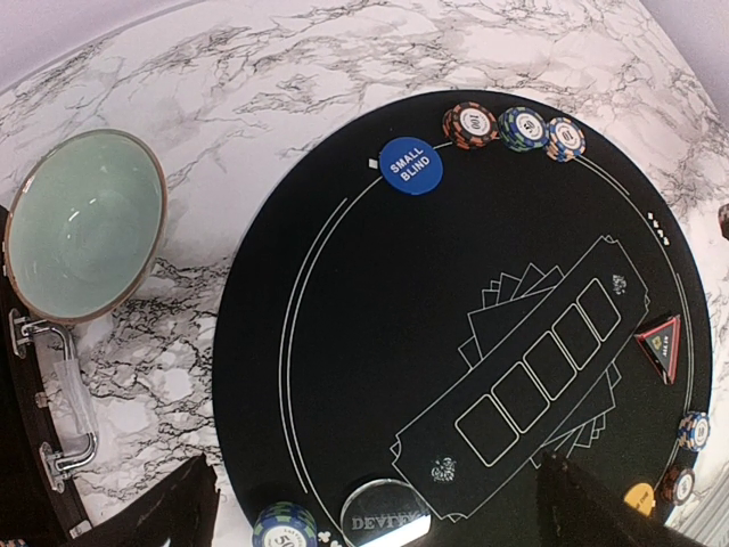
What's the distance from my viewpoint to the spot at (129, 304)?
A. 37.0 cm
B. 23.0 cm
B. 23.0 cm
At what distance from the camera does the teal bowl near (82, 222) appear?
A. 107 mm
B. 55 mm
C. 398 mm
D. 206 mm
D. 206 mm
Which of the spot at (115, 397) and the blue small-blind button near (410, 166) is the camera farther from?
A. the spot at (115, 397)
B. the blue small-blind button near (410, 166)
B. the blue small-blind button near (410, 166)
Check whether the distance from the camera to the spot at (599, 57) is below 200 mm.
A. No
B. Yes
A. No
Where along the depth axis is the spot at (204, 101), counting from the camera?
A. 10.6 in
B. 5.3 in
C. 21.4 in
A. 10.6 in
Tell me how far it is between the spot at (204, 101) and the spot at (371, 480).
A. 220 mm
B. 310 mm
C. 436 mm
B. 310 mm
